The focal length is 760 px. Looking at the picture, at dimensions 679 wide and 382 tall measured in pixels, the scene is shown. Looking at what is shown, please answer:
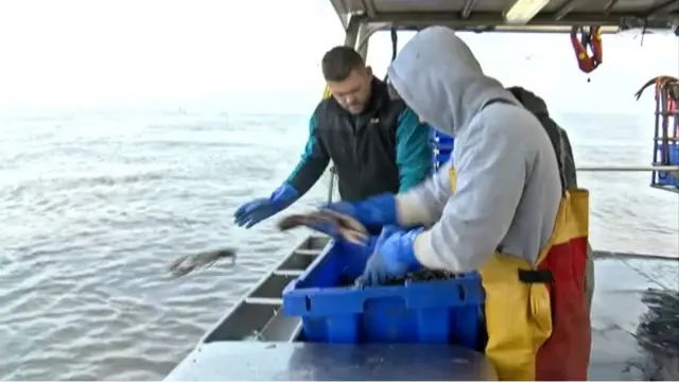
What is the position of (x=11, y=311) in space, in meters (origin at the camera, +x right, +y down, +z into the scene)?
(-3.22, 1.18, 7.47)

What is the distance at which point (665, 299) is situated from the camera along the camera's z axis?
4.50 m

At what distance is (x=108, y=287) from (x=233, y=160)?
10108 mm

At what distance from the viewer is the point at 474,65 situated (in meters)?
1.62

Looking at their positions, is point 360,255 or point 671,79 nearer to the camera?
point 360,255

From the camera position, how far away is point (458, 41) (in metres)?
1.64

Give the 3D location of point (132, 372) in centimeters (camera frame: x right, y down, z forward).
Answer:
(-164, 144, 604)

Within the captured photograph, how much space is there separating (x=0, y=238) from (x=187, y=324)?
178 inches

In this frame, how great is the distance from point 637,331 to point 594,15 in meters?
1.69

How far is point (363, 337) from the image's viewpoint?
1887 millimetres

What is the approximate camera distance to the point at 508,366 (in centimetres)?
166

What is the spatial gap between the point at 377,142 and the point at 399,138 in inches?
4.4

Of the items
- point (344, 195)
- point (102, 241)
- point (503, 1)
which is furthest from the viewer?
point (102, 241)

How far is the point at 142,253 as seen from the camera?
9750mm

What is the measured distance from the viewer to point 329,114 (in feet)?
8.96

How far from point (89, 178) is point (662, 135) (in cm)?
1176

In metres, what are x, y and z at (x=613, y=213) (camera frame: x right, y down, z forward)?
(4.40, 0.37, 12.23)

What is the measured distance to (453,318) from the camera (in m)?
1.85

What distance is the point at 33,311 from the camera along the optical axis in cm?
743

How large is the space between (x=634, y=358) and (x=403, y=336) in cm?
186

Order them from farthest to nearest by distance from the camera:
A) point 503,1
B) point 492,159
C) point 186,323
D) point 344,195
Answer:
point 186,323
point 503,1
point 344,195
point 492,159

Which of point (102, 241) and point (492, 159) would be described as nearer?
point (492, 159)

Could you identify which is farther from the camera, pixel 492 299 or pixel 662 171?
pixel 662 171
